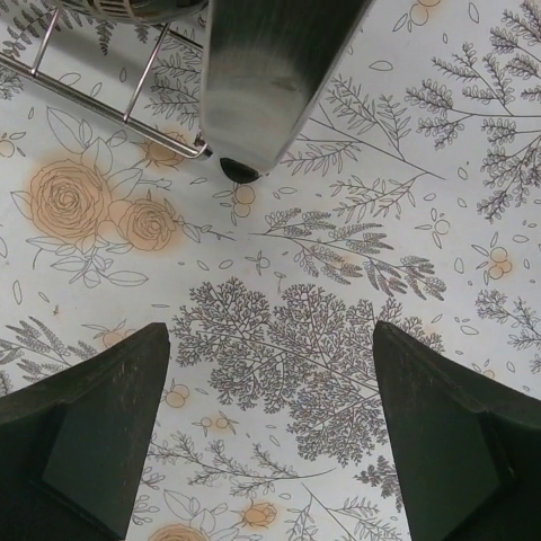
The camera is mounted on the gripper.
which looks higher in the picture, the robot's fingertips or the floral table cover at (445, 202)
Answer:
The floral table cover at (445, 202) is higher in the picture.
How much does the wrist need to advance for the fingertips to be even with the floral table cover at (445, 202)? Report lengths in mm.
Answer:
Around 99 mm forward.
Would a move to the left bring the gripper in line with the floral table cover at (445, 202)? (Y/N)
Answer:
N.
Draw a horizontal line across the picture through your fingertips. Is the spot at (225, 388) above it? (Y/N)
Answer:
N.
